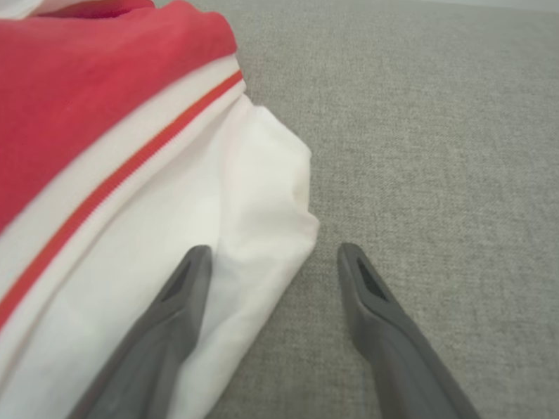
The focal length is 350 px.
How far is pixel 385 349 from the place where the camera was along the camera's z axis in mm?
72

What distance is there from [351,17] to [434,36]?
5.3 centimetres

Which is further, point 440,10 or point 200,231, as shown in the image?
point 440,10

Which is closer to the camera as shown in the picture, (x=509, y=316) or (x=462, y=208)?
(x=509, y=316)

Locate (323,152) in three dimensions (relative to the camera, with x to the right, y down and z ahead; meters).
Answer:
(0.018, -0.022, 0.137)

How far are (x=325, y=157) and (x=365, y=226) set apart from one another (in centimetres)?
3.5

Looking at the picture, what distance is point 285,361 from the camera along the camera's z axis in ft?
0.287

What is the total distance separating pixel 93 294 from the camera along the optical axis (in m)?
0.094

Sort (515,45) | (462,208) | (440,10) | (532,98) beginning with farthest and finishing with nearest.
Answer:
(440,10), (515,45), (532,98), (462,208)

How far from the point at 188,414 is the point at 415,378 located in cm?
5.3

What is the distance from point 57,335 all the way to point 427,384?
8.9 cm

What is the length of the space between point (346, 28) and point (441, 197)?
0.139m

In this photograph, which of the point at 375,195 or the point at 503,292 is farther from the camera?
the point at 375,195

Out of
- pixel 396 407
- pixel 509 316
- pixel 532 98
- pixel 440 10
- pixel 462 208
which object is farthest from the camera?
pixel 440 10

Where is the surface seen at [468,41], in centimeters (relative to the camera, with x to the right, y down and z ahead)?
(11.1, -9.8, 20.6)

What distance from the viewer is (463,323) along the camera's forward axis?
93 millimetres

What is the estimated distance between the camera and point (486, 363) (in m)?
0.086

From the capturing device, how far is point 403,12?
236mm

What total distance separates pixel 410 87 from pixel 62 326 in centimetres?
16.8

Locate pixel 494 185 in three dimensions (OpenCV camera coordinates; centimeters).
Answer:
(8.0, -0.9, 12.6)

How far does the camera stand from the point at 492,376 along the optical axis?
0.084 m

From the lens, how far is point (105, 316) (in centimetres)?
9.0

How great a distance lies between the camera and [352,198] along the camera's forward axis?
0.398ft
